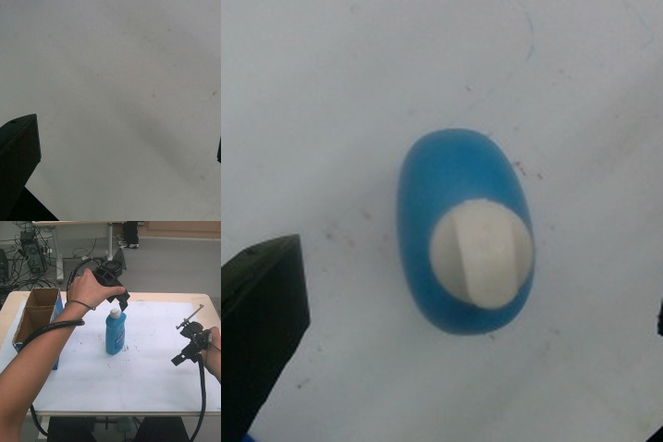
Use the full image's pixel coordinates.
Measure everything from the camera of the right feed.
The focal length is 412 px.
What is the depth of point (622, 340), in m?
0.34
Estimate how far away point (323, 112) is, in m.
0.31
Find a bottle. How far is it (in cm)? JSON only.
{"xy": [467, 201], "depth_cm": 14.3}
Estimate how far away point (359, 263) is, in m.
0.31
